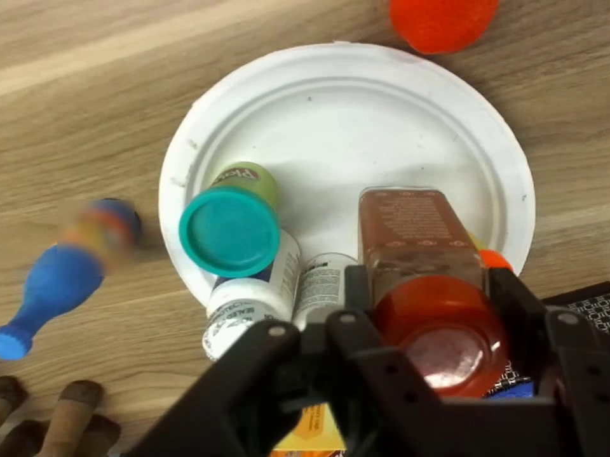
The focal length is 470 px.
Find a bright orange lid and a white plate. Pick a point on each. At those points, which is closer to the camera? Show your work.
Bright orange lid: pixel (436, 321), depth: about 13.2 cm
White plate: pixel (349, 115), depth: about 25.5 cm
Compare the depths: 13.2 < 25.5
Answer: bright orange lid
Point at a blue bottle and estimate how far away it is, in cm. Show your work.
Location: (95, 245)
Edge pixels: (39, 257), (84, 300)
Size in the image = sqrt((84 - 39)^2 + (300 - 257)^2) = 62 px
Physical size: about 3.1 cm
Depth = focal length * physical size / size in the image = 470 * 3.1 / 62 = 23.5 cm
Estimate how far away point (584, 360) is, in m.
0.100
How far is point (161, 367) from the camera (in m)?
0.373
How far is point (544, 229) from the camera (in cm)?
29.1
